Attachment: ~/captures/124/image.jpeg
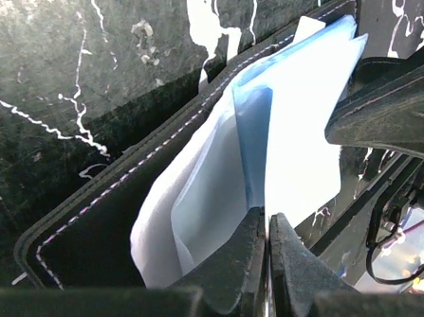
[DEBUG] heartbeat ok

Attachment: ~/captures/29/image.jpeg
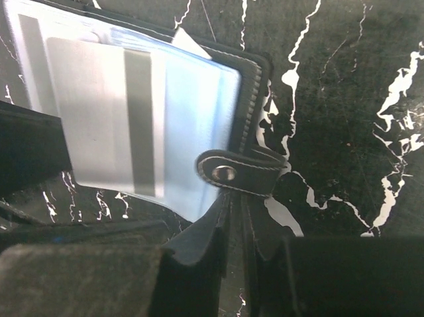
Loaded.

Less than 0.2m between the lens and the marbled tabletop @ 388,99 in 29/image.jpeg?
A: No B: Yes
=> B: Yes
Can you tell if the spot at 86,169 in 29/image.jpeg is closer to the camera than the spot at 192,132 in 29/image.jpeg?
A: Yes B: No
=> B: No
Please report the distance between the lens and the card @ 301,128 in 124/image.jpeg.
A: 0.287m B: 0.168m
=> B: 0.168m
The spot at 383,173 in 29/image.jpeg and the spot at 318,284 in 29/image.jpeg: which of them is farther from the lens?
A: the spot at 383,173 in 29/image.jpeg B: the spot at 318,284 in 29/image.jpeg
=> A: the spot at 383,173 in 29/image.jpeg
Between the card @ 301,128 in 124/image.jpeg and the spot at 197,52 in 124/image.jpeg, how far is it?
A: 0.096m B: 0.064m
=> B: 0.064m
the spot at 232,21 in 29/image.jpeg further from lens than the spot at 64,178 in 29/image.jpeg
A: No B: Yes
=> A: No
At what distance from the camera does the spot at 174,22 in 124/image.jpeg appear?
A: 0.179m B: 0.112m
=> B: 0.112m
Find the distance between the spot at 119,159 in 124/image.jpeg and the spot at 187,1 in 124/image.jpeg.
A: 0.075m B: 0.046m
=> B: 0.046m
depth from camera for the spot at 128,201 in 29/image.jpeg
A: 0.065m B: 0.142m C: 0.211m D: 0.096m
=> C: 0.211m
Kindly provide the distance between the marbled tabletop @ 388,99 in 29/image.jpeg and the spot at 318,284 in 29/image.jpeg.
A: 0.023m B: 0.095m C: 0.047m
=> B: 0.095m
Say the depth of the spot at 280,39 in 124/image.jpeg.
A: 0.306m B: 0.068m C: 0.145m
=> C: 0.145m
